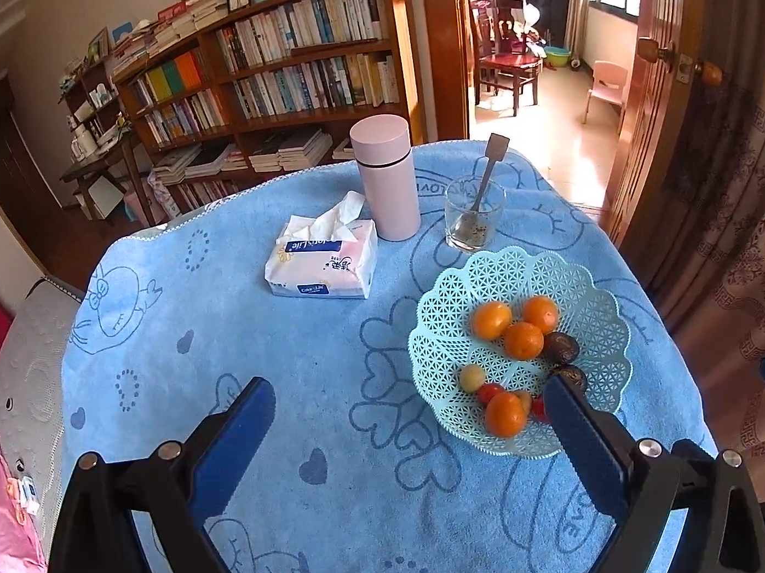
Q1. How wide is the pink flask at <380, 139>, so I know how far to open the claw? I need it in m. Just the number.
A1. 0.060

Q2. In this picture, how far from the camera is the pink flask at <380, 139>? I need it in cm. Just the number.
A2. 32.3

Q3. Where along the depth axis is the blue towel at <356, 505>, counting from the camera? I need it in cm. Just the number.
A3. 26.2

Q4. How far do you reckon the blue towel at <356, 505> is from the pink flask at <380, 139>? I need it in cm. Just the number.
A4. 36.0

